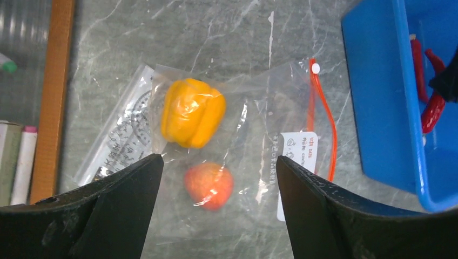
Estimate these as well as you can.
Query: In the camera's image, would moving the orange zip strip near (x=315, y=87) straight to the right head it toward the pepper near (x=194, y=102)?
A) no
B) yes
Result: A)
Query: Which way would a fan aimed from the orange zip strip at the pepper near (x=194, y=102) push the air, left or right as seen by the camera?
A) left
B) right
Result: A)
